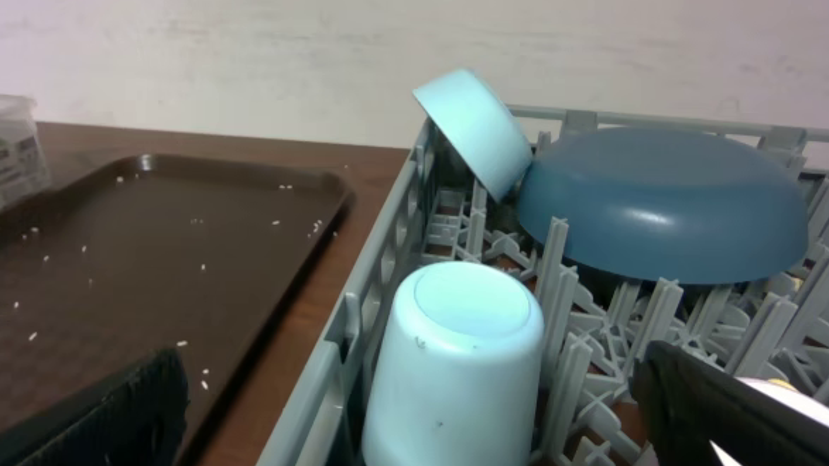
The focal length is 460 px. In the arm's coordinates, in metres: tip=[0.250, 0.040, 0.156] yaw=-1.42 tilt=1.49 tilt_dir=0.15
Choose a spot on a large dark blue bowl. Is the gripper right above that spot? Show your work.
Large dark blue bowl: at (681, 206)
Going straight down, the gripper lands: below the image
Offset right in the image ≈ 0.169 m
Offset up in the image ≈ 0.182 m
Image right, in the arm's axes = (cos(yaw), sin(yaw)) = (cos(-1.42), sin(-1.42)) = (0.150, -0.989)
Image up, in the arm's axes = (-sin(yaw), cos(yaw)) = (0.989, 0.150)
Move = offset right × image right + offset up × image up = 0.169 × (0.150, -0.989) + 0.182 × (0.989, 0.150) = (0.205, -0.140) m
Target = tip + move = (0.250, 0.040) + (0.205, -0.140) = (0.455, -0.100) m
Distance to move = √(0.205² + (-0.140)²) = 0.248 m
Lined up (within 0.02 m)? 0.248 ≥ 0.02, so no
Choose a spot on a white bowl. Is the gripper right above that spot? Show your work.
White bowl: at (468, 112)
Going straight down, the gripper lands: below the image
Offset right in the image ≈ 0.046 m
Offset up in the image ≈ 0.263 m
Image right, in the arm's axes = (cos(yaw), sin(yaw)) = (cos(-1.42), sin(-1.42)) = (0.150, -0.989)
Image up, in the arm's axes = (-sin(yaw), cos(yaw)) = (0.989, 0.150)
Move = offset right × image right + offset up × image up = 0.046 × (0.150, -0.989) + 0.263 × (0.989, 0.150) = (0.267, -0.006) m
Target = tip + move = (0.250, 0.040) + (0.267, -0.006) = (0.517, 0.034) m
Distance to move = √(0.267² + (-0.006)²) = 0.267 m
Lined up (within 0.02 m)? 0.267 ≥ 0.02, so no
